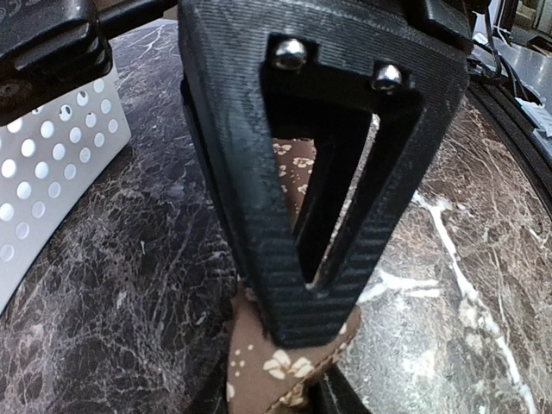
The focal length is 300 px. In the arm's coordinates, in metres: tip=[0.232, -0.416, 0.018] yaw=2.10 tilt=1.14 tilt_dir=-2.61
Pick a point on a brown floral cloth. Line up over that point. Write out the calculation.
Brown floral cloth: pixel (269, 379)
Spot straight below the gripper: (275, 365)
Gap right in the picture ≈ -0.002 m
Gap up in the picture ≈ -0.009 m
Picture right, in the arm's axes = (cos(yaw), sin(yaw)) = (cos(2.10), sin(2.10)) = (-0.505, 0.863)
Picture up, in the arm's axes = (-sin(yaw), cos(yaw)) = (-0.863, -0.505)
Move = gap right × picture right + gap up × picture up = -0.002 × (-0.505, 0.863) + (-0.009) × (-0.863, -0.505) = (0.009, 0.003) m
Goal = tip + move = (0.232, -0.416) + (0.009, 0.003) = (0.241, -0.413) m
Distance to move = √(0.009² + 0.003²) = 0.009 m
Lined up already (within 0.02 m)? 0.009 < 0.02, so yes
